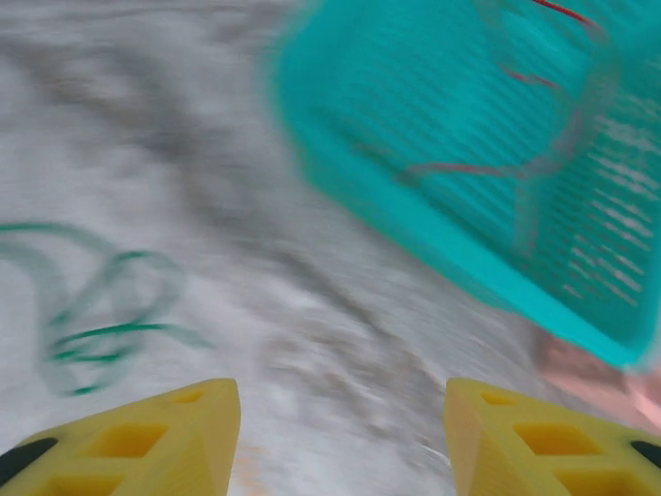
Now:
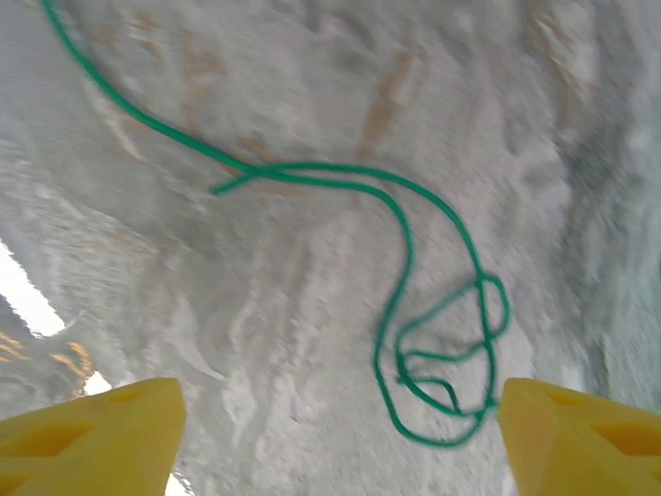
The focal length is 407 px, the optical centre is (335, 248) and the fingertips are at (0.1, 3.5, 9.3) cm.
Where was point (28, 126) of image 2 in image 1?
out of view
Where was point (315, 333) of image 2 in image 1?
out of view
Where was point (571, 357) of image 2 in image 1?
[269, 272]
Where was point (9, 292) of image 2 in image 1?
out of view
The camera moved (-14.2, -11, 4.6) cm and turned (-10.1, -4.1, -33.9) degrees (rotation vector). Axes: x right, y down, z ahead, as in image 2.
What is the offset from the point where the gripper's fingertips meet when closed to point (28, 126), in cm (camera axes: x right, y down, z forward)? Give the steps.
Match in image 1: out of view, so can't triangulate
Depth ≈ 12.0 cm
Right of the camera ≈ -9.2 cm
Down from the camera ≈ -3.7 cm
From the fingertips = (right, down, depth) − fingertips = (-9.2, -3.7, 12.0) − (0.1, 3.5, 9.3) = (-9.3, -7.2, 2.7) cm
Between the fingers? no
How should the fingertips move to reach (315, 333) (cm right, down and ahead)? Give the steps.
Match in image 1: out of view, so can't triangulate
Depth ≈ 16.4 cm
Right of the camera = (x − centre x) × depth / focal length = (315 − 335) × 16.4 / 407 = -0.8 cm
Down from the camera = (y − centre y) × depth / focal length = (333 − 248) × 16.4 / 407 = 3.4 cm
From the fingertips = (right, down, depth) − fingertips = (-0.8, 3.4, 16.4) − (0.1, 3.5, 9.3) = (-0.9, -0.1, 7.1) cm
Between the fingers? no
